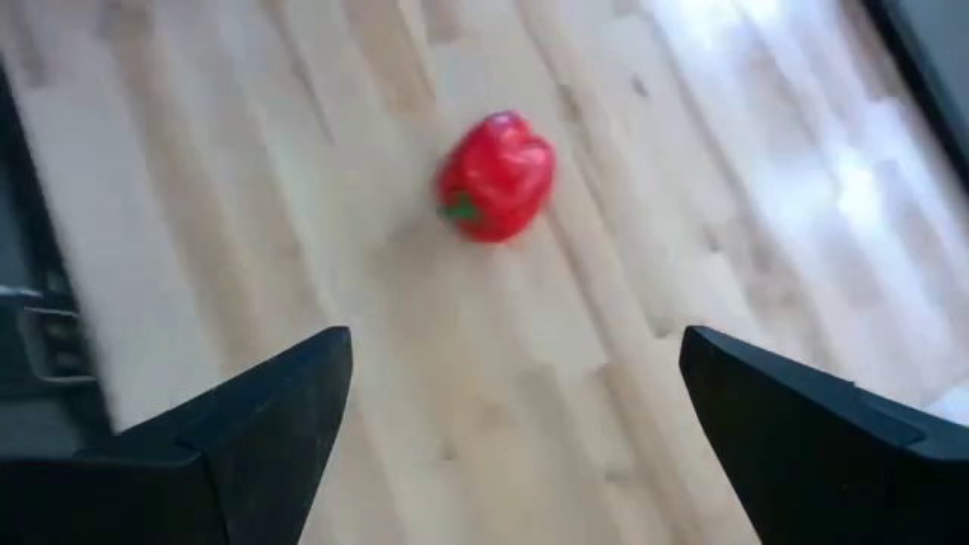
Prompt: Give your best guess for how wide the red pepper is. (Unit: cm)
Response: approx. 8.1 cm

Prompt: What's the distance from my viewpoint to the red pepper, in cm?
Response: approx. 30.9 cm

